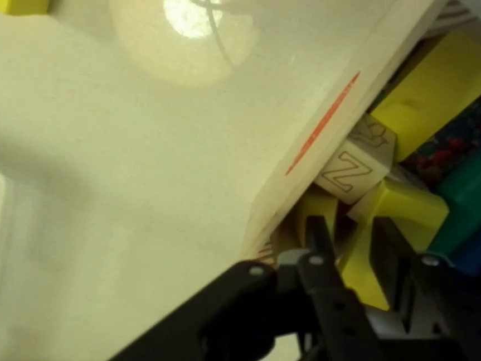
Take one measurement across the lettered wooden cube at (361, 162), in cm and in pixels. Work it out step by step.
Physical span: about 4.2 cm
Edges: (336, 197), (388, 127)
Apparent span = sqrt((388 - 336)^2 + (197 - 127)^2) = 87 px
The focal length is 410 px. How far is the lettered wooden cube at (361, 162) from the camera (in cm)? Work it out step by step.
Distance from the camera = focal length * physical span / apparent span = 410 * 4.2 / 87 = 19.8 cm
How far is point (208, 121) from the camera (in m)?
0.213
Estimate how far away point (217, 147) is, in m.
0.219
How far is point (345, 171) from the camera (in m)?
0.183
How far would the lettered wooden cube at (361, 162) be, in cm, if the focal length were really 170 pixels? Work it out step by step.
Distance from the camera = focal length * physical span / apparent span = 170 * 4.2 / 87 = 8.2 cm
